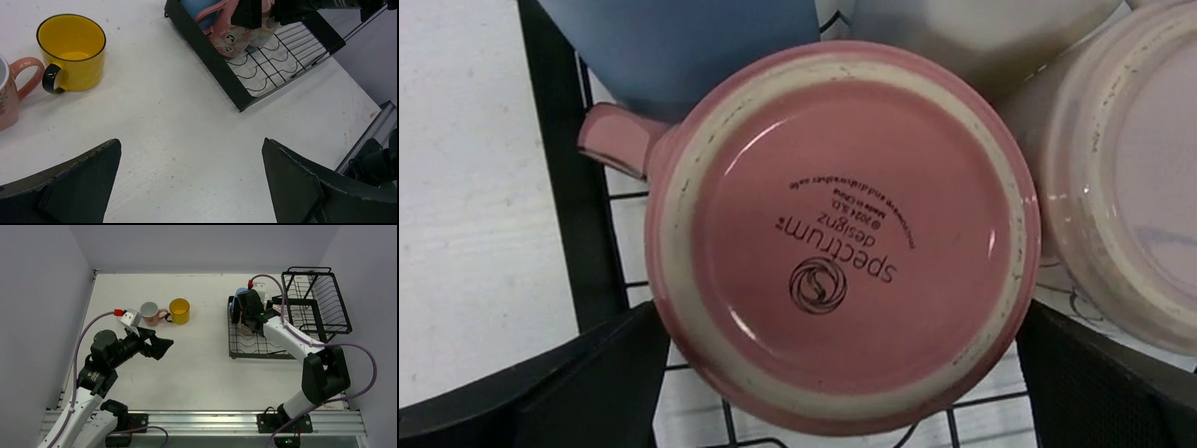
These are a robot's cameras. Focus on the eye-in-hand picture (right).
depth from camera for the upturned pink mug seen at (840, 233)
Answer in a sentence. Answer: In this image, the depth of the upturned pink mug seen at (840, 233) is roughly 12.4 centimetres.
